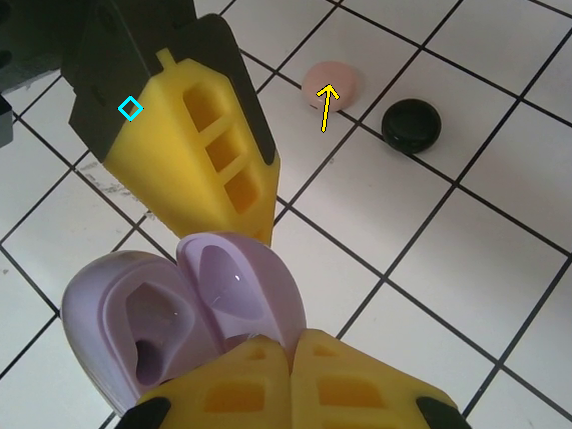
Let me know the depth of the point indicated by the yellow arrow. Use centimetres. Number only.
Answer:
35.4
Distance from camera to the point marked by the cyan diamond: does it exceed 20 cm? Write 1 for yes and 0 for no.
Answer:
0
